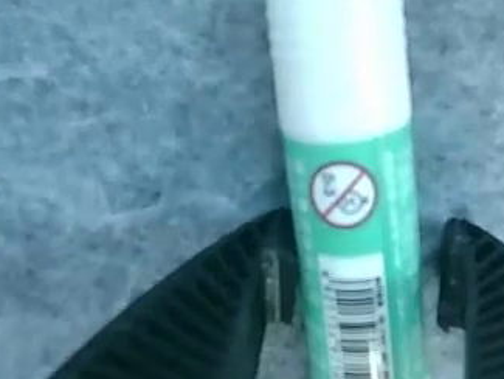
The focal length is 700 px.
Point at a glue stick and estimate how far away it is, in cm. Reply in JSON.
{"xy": [337, 34], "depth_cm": 9.8}
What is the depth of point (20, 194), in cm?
11.8
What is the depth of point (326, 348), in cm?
11.2
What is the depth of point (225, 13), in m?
0.110
